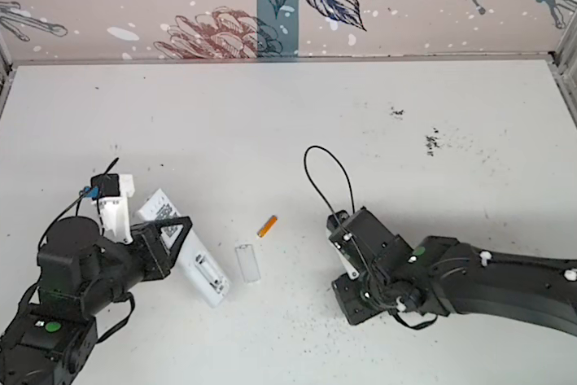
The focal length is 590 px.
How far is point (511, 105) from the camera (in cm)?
117.1
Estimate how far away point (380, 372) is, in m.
0.842
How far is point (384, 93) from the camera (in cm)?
120.1
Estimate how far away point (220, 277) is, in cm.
84.3
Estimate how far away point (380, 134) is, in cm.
112.4
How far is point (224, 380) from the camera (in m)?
0.837
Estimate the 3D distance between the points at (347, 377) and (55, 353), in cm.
43.1
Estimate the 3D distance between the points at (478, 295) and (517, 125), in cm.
62.6
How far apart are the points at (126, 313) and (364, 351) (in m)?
0.361
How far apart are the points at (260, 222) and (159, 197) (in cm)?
25.4
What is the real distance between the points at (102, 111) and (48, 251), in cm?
58.3
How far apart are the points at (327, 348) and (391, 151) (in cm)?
38.9
